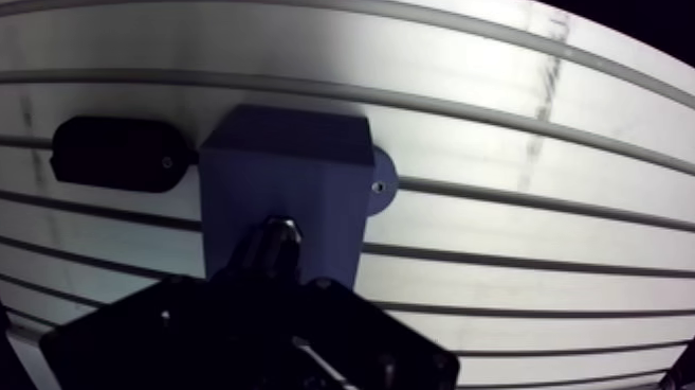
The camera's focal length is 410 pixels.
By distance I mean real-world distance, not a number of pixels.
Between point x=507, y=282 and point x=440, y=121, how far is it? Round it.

about 14 centimetres

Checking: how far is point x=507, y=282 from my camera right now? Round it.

about 28 centimetres

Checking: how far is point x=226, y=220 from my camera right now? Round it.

about 18 centimetres

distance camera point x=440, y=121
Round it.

about 23 centimetres

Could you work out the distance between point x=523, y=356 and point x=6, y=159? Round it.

about 47 centimetres

